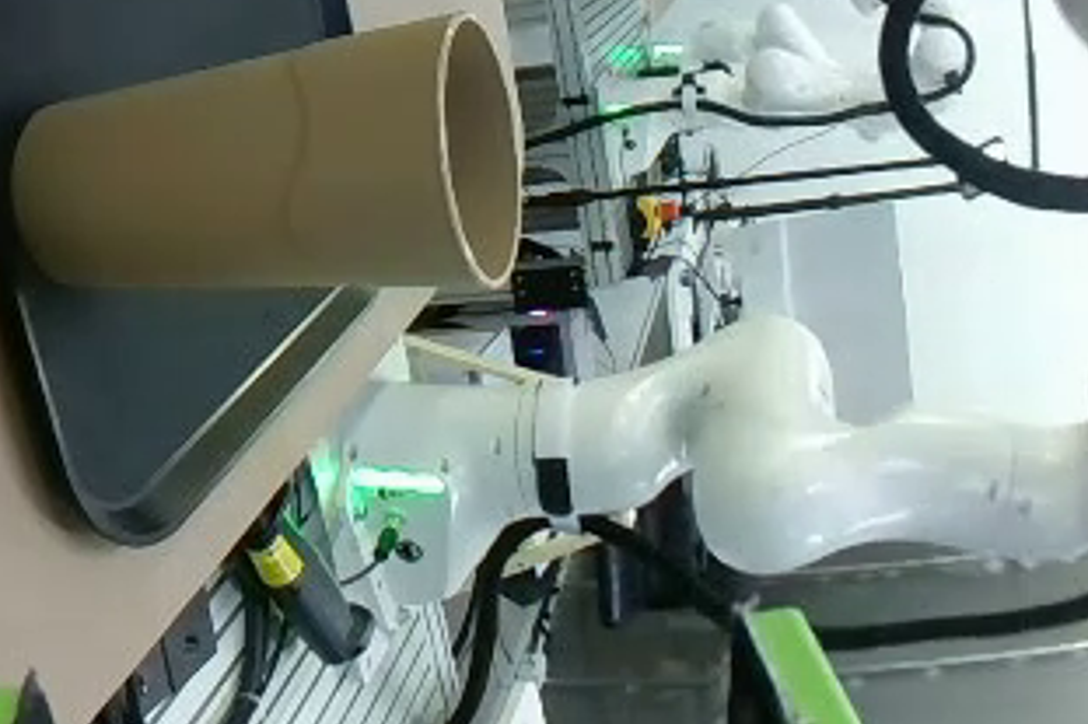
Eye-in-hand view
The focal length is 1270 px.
I'm curious how long the tray cup is. In centimeters, please.
It's about 17.1 centimeters long.
Give your best guess for how wide the tray cup is. In centimeters, please.
7.3 centimeters wide.
